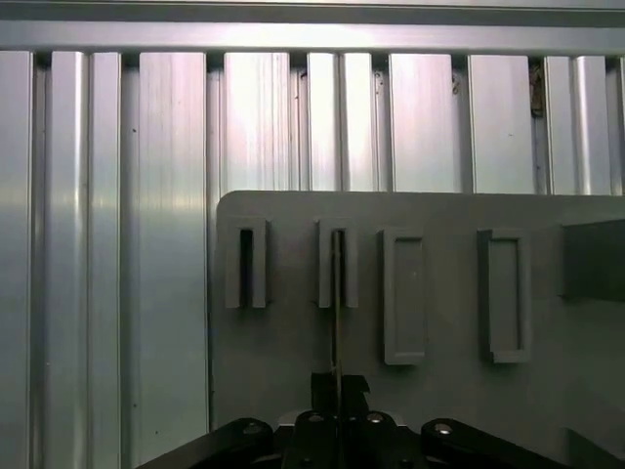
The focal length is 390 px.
**Say the depth of the spot at (122,269).**
~17.8 cm.

**How far do you reckon the spot at (122,269) is from the spot at (293,78)?**
~12.2 cm.

**What's the camera's distance to the spot at (600,402)?**
~17.7 cm.

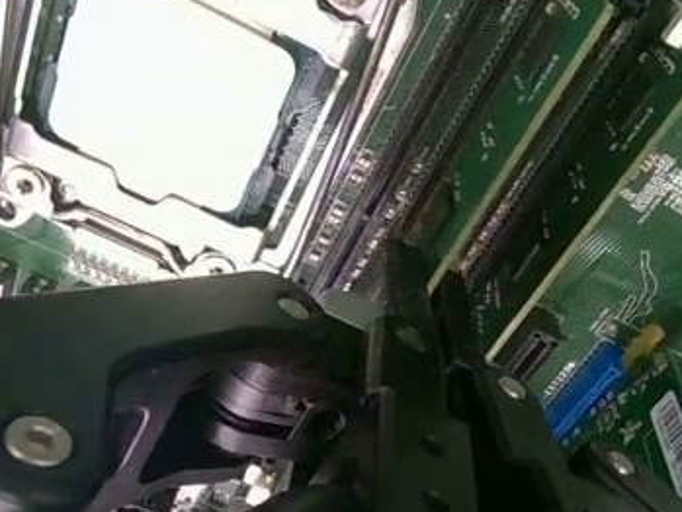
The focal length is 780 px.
**Say the depth of the spot at (34,83).**
~16.2 cm.

**How far do you reckon the spot at (317,102) is from the spot at (34,83)?**
~5.8 cm.

**What's the camera's distance to the spot at (118,321)?**
~9.6 cm.

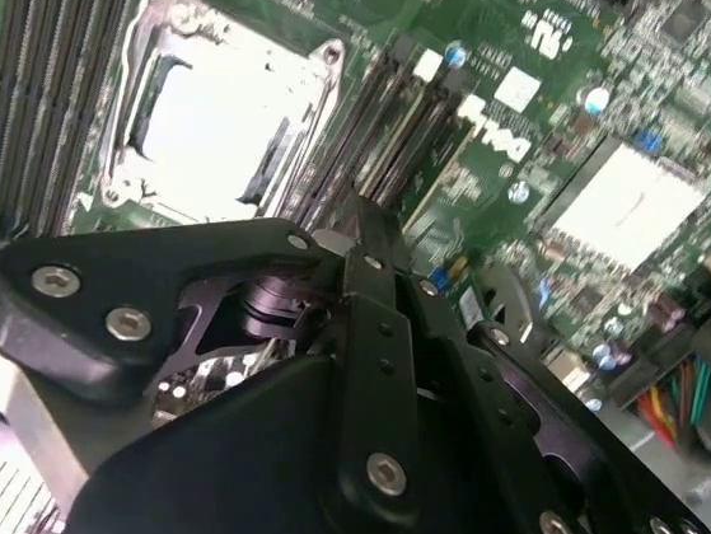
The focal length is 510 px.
**Say the depth of the spot at (491,495).**
~7.4 cm.

**How far do you reckon the spot at (1,487) is from the spot at (359,394)?**
~21.6 cm.

**What's the camera's distance to the spot at (702,533)?**
~8.9 cm.

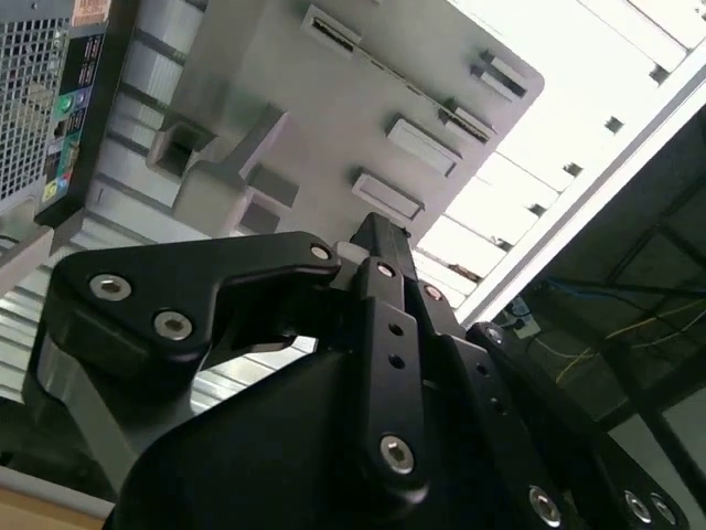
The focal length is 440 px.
**Say the depth of the spot at (425,358).**
~10.9 cm.

**How far do you reckon the spot at (299,139) is from the spot at (534,481)?**
~28.8 cm.

**What's the camera's distance to the spot at (95,231)?**
~37.7 cm.

